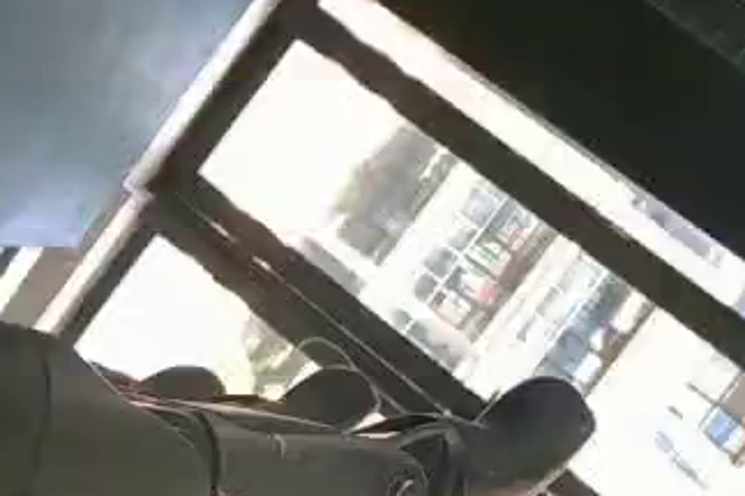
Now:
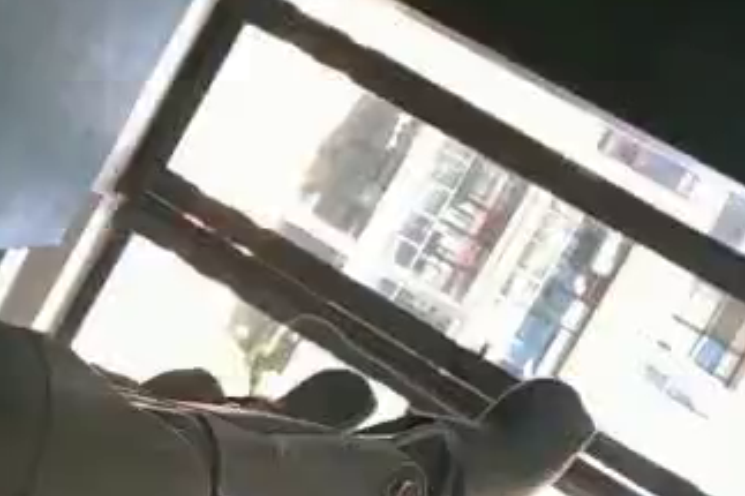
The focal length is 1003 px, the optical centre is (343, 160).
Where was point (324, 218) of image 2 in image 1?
[348, 241]
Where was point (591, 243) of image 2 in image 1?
[613, 299]
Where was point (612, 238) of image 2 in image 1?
[635, 297]
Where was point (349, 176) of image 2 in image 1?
[378, 202]
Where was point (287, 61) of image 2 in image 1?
[331, 82]
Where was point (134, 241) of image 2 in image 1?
[156, 242]
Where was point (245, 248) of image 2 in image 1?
[265, 262]
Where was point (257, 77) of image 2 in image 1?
[298, 96]
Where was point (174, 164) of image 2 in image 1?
[206, 171]
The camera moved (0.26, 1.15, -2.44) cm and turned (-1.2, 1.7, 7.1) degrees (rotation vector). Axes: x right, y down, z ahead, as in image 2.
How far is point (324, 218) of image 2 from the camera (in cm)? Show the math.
Match in image 1: (348, 241)
Lens distortion: small
Without the rotation = (348, 241) rotated by (1.2, -1.7, -7.1) degrees = (327, 221)
Shift in x = 327 - 324 = 3 px, too small to triangulate
Estimated depth ~ 259.1 cm
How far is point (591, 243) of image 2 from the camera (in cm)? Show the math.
Match in image 1: (613, 299)
Lens distortion: small
Without the rotation = (613, 299) rotated by (1.2, -1.7, -7.1) degrees = (594, 244)
Shift in x = 594 - 591 = 3 px, too small to triangulate
Estimated depth ~ 250.5 cm
